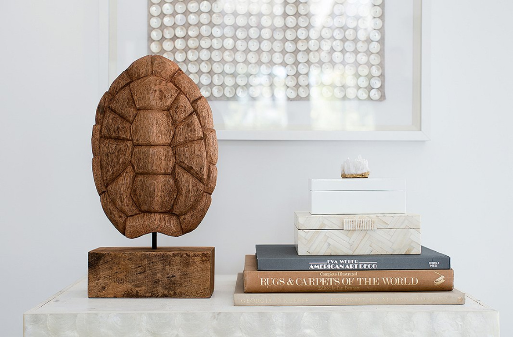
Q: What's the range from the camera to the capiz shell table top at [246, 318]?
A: Maybe 99.6 centimeters.
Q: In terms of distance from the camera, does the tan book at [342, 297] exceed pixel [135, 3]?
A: no
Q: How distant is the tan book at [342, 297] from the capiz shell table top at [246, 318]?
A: I get 13.8 centimeters.
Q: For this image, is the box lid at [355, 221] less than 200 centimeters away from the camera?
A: yes
